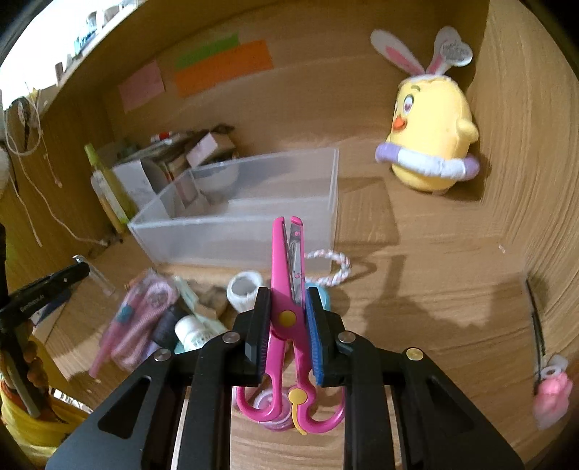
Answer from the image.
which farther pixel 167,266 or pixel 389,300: Pixel 167,266
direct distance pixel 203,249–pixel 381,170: 325 millimetres
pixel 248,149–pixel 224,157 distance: 59 millimetres
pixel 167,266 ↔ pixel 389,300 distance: 281 millimetres
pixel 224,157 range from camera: 395 millimetres
